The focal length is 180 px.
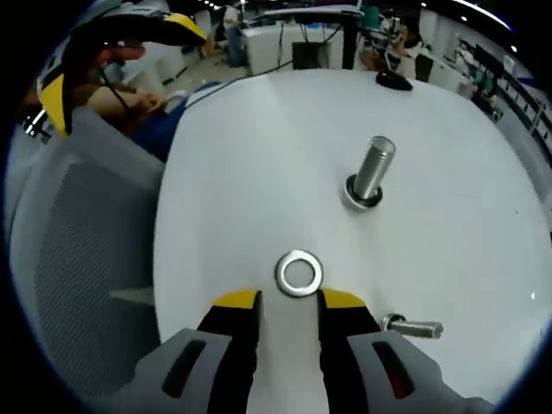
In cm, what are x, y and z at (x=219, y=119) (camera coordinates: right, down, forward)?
(-9.6, -13.9, 24.4)

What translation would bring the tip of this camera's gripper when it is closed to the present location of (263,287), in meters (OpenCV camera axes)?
(-0.018, -0.004, 0.002)

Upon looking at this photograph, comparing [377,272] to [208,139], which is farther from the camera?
[208,139]

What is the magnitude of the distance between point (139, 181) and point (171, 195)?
64mm

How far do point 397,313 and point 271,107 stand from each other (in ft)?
0.977

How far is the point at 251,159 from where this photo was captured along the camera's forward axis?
192 millimetres

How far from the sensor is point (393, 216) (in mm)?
148

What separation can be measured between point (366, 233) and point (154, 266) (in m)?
0.197

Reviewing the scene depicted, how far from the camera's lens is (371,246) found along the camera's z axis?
0.449ft

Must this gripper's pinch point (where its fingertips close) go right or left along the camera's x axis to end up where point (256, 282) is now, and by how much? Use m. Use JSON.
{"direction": "left", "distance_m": 0.024}

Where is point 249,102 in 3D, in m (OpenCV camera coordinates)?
(-0.054, -0.180, 0.262)

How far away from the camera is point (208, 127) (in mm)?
236

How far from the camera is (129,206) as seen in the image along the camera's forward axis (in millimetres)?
167

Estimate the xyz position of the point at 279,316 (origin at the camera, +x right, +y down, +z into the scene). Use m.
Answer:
(-0.002, 0.077, 0.116)

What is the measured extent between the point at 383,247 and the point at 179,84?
4.182 metres

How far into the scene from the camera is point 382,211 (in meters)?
0.151

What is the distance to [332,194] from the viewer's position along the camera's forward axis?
164 mm

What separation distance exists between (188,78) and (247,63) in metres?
1.282

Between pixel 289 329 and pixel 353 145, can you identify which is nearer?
pixel 289 329

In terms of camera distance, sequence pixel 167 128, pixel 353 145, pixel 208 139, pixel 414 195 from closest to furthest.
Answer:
pixel 414 195
pixel 353 145
pixel 208 139
pixel 167 128

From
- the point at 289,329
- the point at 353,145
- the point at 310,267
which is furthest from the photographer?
the point at 353,145

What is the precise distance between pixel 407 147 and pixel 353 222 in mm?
150

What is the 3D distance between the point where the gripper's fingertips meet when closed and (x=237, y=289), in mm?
38

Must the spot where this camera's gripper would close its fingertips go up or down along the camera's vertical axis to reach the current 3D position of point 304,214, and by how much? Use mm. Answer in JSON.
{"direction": "up", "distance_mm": 58}

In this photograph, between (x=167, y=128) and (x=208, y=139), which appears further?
(x=167, y=128)

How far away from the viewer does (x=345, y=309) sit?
0.255ft

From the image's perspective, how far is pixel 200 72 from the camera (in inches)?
108.98
